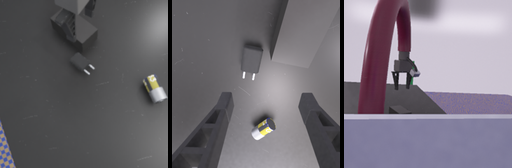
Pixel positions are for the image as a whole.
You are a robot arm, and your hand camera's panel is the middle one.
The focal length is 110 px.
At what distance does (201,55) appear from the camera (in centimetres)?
21.1

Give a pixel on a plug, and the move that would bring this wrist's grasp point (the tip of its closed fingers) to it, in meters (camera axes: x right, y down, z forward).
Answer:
[251,60], offset (-0.017, -0.055, 0.088)

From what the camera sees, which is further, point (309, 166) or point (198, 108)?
point (309, 166)

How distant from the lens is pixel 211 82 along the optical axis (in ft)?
0.802

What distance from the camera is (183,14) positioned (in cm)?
17.4

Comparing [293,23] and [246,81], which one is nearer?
[293,23]

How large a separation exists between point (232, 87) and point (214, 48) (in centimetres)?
8.8

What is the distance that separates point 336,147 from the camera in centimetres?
7.2

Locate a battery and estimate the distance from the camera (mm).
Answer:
[263,129], 284 mm

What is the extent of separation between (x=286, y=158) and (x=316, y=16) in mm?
470

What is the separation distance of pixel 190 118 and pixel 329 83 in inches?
14.07

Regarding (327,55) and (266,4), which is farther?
(327,55)

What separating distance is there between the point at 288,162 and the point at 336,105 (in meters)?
0.322

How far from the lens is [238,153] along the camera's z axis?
1.394ft

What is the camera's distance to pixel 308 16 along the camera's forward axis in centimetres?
13.4

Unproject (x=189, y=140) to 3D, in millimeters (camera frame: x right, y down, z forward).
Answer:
(-38, 32, 66)

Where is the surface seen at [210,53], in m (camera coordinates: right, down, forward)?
(-0.083, -0.055, 0.208)

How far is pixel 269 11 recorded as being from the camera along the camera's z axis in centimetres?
16.8

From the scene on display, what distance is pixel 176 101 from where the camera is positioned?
0.281m
